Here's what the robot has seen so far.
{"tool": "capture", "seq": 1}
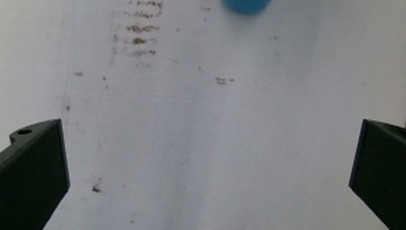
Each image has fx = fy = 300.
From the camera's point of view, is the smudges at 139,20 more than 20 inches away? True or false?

false

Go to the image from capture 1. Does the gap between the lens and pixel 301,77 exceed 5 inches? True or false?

true

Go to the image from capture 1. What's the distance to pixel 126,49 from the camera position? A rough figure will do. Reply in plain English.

Along the camera's viewing axis, pixel 126,49 is 10 inches out.

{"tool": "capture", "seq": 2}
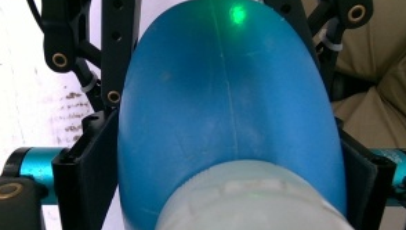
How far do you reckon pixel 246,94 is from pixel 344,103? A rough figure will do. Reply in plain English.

A string stretched from pixel 246,94 to pixel 344,103 would measure 20 inches.

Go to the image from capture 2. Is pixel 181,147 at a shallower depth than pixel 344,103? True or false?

true

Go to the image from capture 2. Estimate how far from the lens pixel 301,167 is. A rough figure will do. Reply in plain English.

The image puts pixel 301,167 at a depth of 3 inches.

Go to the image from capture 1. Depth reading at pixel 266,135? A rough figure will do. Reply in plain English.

From where the picture was taken, pixel 266,135 is about 10 inches away.

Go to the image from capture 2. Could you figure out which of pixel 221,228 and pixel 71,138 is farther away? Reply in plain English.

When pixel 221,228 and pixel 71,138 are compared by camera distance, the farther is pixel 71,138.

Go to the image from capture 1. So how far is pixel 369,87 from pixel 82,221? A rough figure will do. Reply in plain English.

The segment joining pixel 369,87 and pixel 82,221 has a length of 11 inches.

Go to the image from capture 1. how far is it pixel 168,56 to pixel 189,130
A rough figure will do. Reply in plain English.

As the crow flies, pixel 168,56 to pixel 189,130 is 3 inches.

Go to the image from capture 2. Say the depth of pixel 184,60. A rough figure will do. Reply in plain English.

Pixel 184,60 sits 3 inches from the camera.

